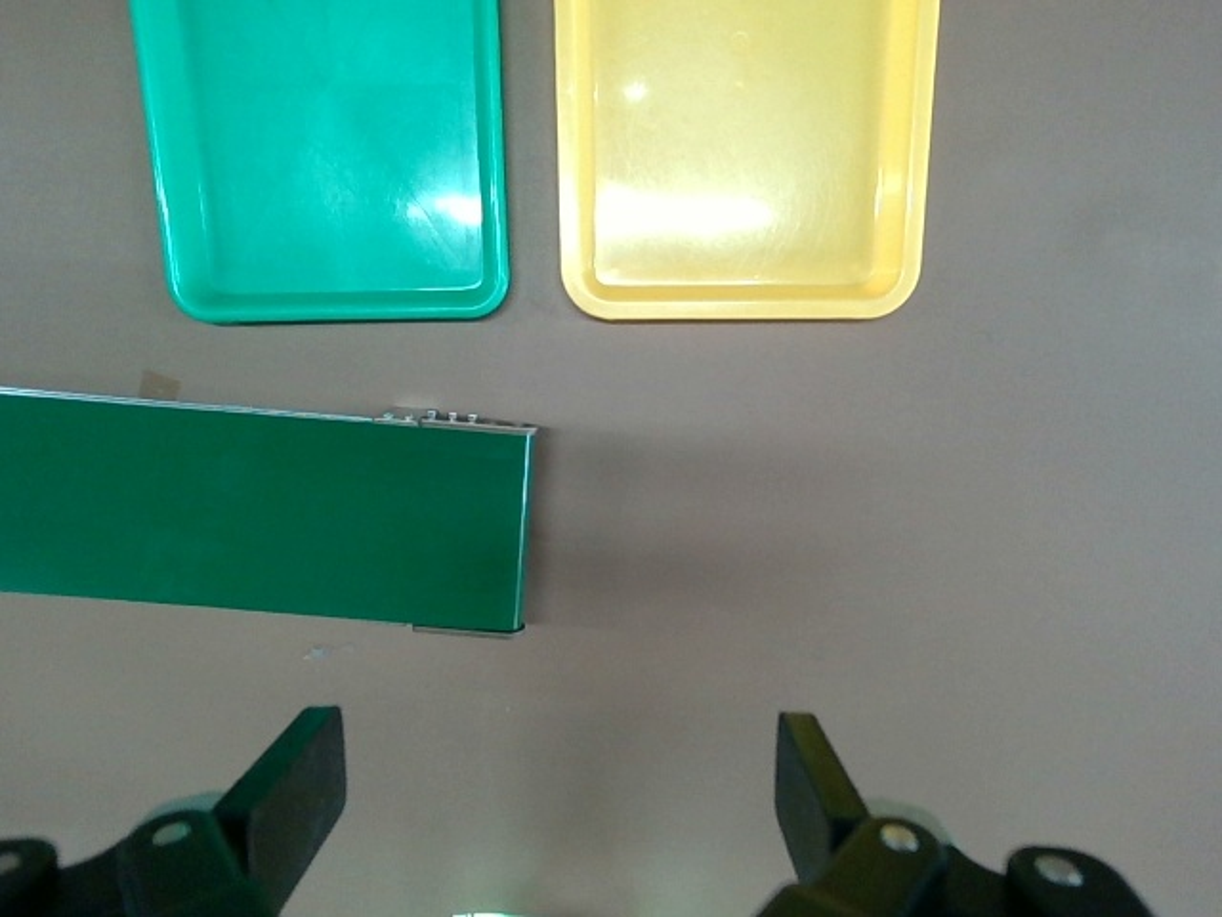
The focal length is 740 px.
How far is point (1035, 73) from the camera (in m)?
0.54
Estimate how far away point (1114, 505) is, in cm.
60.5
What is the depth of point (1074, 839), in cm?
66.9
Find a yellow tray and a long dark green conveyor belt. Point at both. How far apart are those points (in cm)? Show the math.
Yellow tray: at (917, 193), depth ≈ 53.2 cm
Long dark green conveyor belt: at (251, 509), depth ≈ 52.9 cm
Gap in the image plane ≈ 53.2 cm
Depth gap = 53.2 − 52.9 = 0.3 cm
Total distance = √(gap in the image plane² + depth gap²) = √(53.2² + 0.3²) = 53.2 cm
